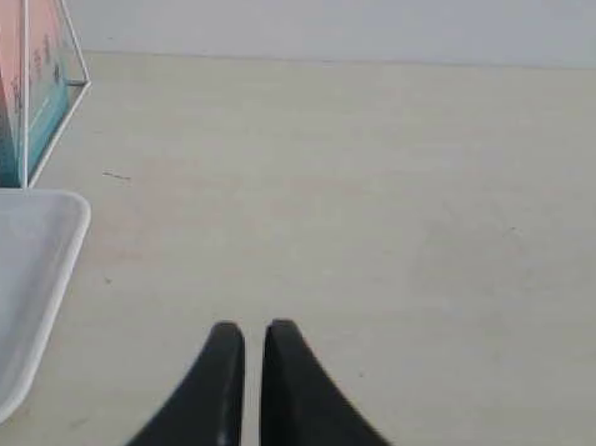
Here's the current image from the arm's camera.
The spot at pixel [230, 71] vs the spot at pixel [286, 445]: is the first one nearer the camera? No
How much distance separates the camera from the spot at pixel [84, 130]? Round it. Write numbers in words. Fifty-two centimetres
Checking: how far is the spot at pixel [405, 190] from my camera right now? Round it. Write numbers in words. Forty-eight centimetres
